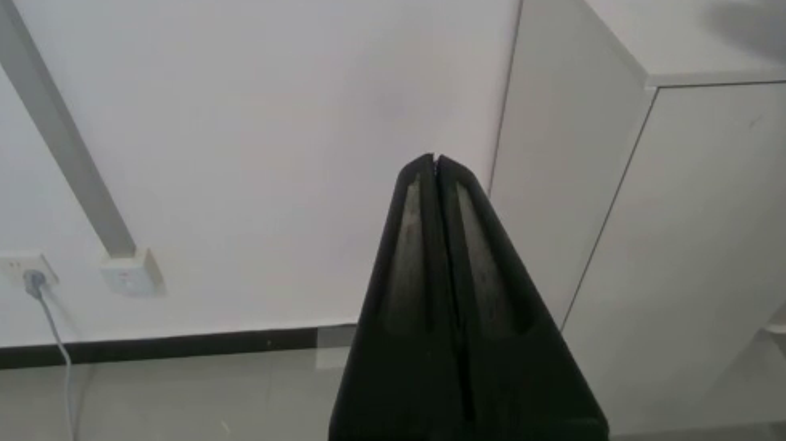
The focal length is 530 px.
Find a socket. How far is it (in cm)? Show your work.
Location: (15, 262)
Endpoints: (0, 268), (50, 268)
Size in pixels = 50 - 0 = 50 px
True size ≈ 7.3 cm
Distance from the camera = focal length · true size / size in pixels = 530 · 7.3 / 50 = 77.4 cm
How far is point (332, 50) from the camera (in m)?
0.599
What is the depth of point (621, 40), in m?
0.365
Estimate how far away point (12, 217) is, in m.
0.736
